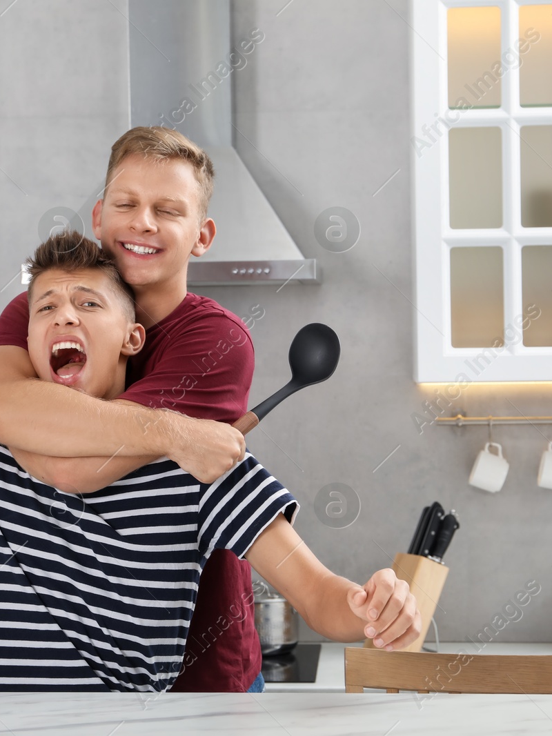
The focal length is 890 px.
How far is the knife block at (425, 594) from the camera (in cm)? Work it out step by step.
Edges: (436, 561), (404, 650)
Physical size ≈ 21.4 cm
Size in pixels = √((436 − 404)² + (650 − 561)²) = 95 px
Depth = focal length × physical size / size in pixels = 890 × 21.4 / 95 = 200.5 cm
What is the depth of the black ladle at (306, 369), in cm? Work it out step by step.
Edges: (323, 324), (244, 435)
Physical size ≈ 26.0 cm
Size in pixels = √((323 − 244)² + (435 − 324)²) = 136 px
Depth = focal length × physical size / size in pixels = 890 × 26.0 / 136 = 170.1 cm
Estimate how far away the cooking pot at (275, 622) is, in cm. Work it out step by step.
Edges: (261, 579), (265, 656)
Physical size ≈ 17.8 cm
Size in pixels = √((265 − 261)² + (656 − 579)²) = 77 px
Depth = focal length × physical size / size in pixels = 890 × 17.8 / 77 = 205.7 cm
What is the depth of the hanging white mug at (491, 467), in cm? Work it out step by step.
Edges: (499, 444), (482, 489)
Physical size ≈ 12.2 cm
Size in pixels = √((499 − 482)² + (489 − 444)²) = 48 px
Depth = focal length × physical size / size in pixels = 890 × 12.2 / 48 = 226.2 cm
